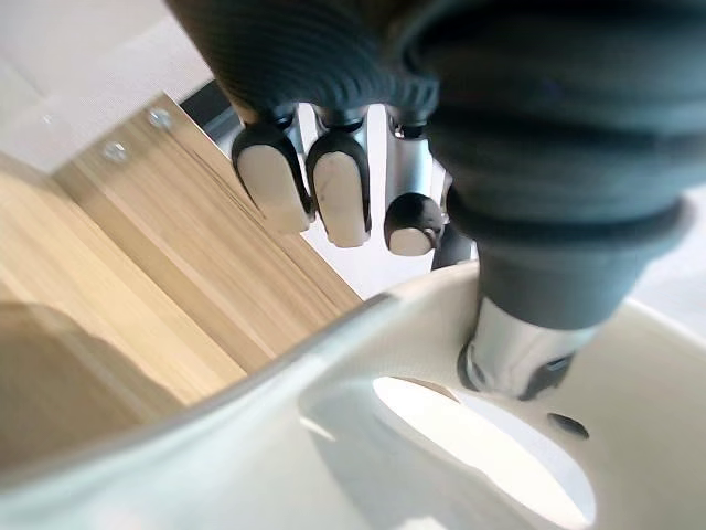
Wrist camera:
From where the picture was taken, the spot at pixel 630,369 is about 78 mm away.
Checking the spot at pixel 31,139 against the spot at pixel 584,419, the one with less depth is the spot at pixel 584,419.
The z-distance from the camera to the spot at pixel 140,491 is 82 mm.
The spot at pixel 224,441 appears at a camera distance of 92 mm.
The spot at pixel 28,261 sits 94 mm from the camera.
From where the picture was taken, the spot at pixel 270,510 is about 99 mm away.
Straight-line distance, the spot at pixel 630,369 to the spot at pixel 584,419: 26 mm.
